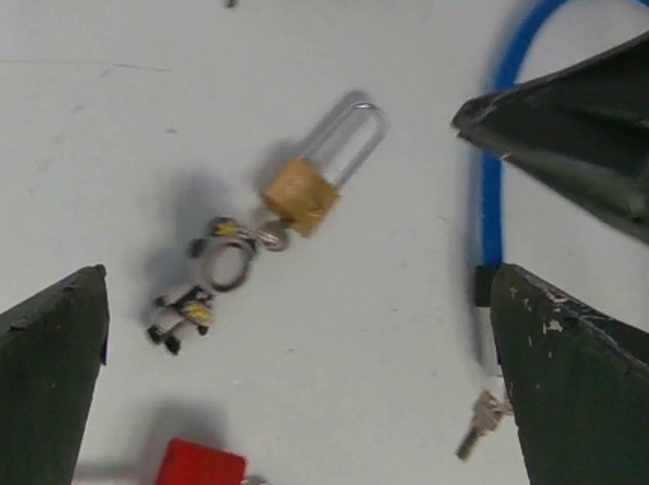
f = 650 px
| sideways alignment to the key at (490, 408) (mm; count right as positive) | 107 |
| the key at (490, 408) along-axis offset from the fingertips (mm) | 64 |
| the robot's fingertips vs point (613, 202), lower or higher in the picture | lower |
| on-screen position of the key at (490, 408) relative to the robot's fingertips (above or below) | below |
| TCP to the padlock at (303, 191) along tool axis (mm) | 114 |
